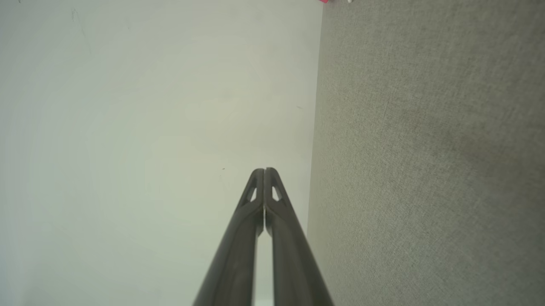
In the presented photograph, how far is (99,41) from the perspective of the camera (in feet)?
1.080

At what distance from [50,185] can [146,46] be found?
355 mm

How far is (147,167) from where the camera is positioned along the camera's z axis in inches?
16.13

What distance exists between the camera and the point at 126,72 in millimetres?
347

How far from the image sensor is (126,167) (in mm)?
400

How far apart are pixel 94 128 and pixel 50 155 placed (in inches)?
4.85

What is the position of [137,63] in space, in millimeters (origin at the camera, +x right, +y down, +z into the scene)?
(-232, -179, 346)

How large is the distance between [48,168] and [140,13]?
0.355 m

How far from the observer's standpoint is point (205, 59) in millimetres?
370

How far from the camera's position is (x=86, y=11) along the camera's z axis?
32.2 cm

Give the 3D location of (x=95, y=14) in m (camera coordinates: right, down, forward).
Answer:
(-0.294, -0.254, 0.324)

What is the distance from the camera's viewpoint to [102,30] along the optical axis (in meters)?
0.327

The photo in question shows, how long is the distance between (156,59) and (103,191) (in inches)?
11.23

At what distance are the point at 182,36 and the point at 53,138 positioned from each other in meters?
0.328

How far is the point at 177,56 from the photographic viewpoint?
0.354 metres

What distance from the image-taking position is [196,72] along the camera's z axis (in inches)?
14.61

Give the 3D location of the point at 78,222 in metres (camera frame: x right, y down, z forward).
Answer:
(-0.440, 0.120, 0.452)

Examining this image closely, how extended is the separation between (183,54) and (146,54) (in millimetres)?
60
